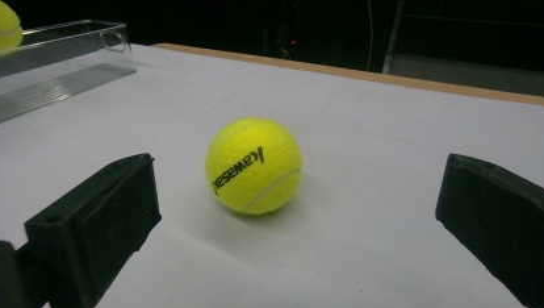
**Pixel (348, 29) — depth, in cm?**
151.5

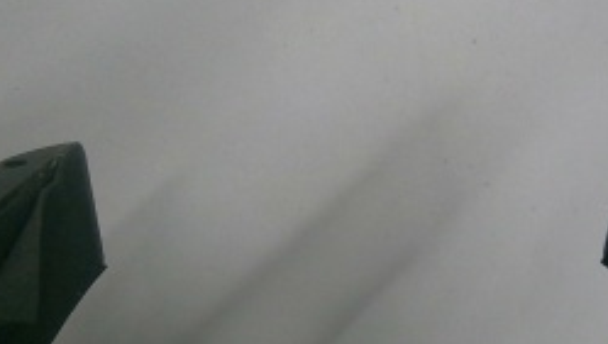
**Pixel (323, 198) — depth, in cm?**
12.7

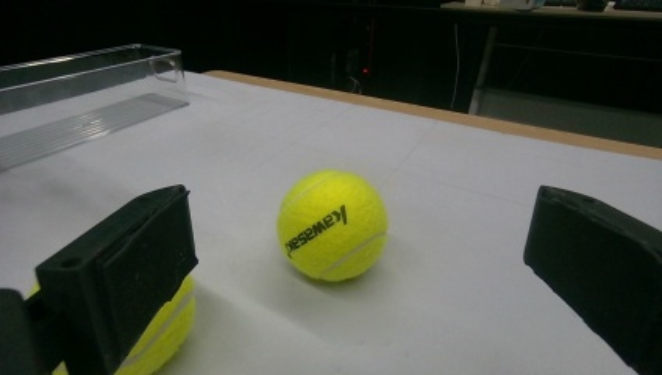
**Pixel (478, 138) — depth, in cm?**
39.1

